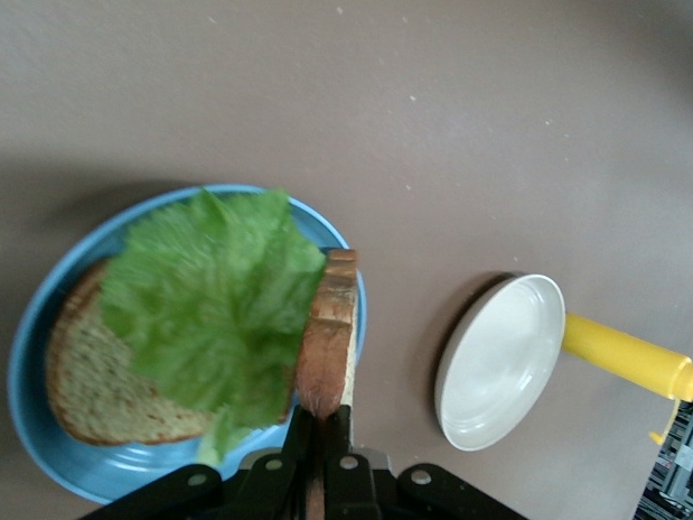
- What's the distance to the spot at pixel [584, 34] from the camera position? I need it in cm. Digits only.
= 39.6
- In this picture, how far from the camera is the spot at pixel [103, 414]? I need it in cm. Digits only.
= 22.9
- What distance separates the spot at pixel [584, 34] from the spot at pixel [383, 444]? I need it in cm. Digits only.
= 42.1
- camera to the spot at pixel [97, 101] distance pls
I need it in cm. Digits only.
= 20.1
- Check which of the spot at pixel [383, 444] and the spot at pixel [603, 464] is farther from the camera.
= spot at pixel [603, 464]
